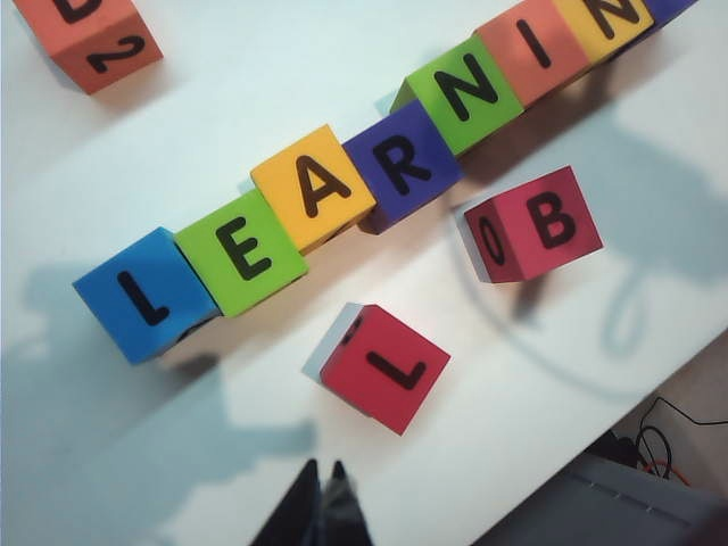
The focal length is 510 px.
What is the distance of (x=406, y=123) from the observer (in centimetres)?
28.2

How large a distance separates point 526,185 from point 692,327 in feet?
0.557

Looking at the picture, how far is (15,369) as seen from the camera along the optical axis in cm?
29.4

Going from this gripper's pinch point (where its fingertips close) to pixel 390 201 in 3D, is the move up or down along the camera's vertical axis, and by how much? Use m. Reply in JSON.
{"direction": "up", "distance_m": 0.077}

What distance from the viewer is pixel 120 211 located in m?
0.307

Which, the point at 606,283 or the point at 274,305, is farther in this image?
the point at 606,283

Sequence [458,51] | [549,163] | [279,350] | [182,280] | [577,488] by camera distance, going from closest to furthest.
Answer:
[182,280], [458,51], [279,350], [549,163], [577,488]

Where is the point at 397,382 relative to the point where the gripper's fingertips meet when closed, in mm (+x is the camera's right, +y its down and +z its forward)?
(22, 19, 178)

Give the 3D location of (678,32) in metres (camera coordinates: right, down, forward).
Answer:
(0.215, -0.171, 0.366)

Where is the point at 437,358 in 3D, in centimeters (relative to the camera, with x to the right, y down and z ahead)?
(3.4, 4.5, 27.8)

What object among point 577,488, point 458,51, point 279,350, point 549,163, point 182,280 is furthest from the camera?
point 577,488

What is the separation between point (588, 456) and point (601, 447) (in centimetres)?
18.4

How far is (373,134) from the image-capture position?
27.9 cm

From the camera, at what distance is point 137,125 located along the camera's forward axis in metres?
0.311

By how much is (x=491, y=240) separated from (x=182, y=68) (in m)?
0.215

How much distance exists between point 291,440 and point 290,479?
2.3 centimetres

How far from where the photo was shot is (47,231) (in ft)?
0.986

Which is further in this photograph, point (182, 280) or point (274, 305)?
point (274, 305)

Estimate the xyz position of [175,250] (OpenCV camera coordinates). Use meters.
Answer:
(-0.100, -0.012, 0.262)

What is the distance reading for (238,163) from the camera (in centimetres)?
31.8

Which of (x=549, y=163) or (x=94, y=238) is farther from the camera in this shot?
(x=549, y=163)

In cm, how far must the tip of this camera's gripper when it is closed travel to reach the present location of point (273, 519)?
1.6

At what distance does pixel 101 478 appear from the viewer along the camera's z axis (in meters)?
0.298

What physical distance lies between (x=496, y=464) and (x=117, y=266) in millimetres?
251

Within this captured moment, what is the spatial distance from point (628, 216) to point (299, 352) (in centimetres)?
23.8

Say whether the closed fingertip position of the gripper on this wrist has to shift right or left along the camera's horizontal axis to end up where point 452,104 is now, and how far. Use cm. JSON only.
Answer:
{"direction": "right", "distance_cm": 5.3}

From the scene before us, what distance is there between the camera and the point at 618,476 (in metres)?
0.737
